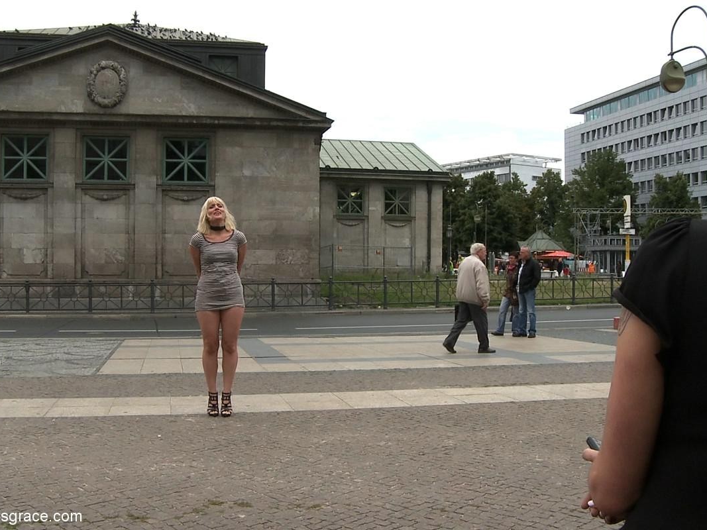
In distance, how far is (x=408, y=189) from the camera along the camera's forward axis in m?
43.5

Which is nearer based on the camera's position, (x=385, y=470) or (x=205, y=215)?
(x=385, y=470)

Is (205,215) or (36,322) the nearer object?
(205,215)

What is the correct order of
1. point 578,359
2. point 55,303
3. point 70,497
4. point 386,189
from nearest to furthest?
point 70,497 → point 578,359 → point 55,303 → point 386,189

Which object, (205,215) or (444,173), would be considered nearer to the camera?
(205,215)

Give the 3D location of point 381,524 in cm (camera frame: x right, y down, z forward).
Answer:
(16, 149, 446)

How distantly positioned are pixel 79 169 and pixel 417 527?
28.6 m

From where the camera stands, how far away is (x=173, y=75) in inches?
1214

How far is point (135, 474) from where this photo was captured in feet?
17.5

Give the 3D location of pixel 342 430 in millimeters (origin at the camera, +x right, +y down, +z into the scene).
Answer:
(-100, 1463, 6867)

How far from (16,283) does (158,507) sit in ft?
82.3

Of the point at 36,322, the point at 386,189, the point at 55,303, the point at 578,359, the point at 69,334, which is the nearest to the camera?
the point at 578,359

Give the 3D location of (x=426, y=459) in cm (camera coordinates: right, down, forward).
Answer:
(55, 147, 590)

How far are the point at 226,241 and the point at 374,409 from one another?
2.26m

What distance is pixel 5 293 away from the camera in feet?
90.0

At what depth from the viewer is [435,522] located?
14.9 ft

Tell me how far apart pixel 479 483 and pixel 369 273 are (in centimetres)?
3441

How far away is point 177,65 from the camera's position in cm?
3051

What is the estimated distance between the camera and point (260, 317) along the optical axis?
25.0 m

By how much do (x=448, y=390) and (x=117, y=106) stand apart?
81.6 feet

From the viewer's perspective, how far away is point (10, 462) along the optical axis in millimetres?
5615

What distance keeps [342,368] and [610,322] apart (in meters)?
12.7

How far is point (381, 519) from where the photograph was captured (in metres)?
4.54
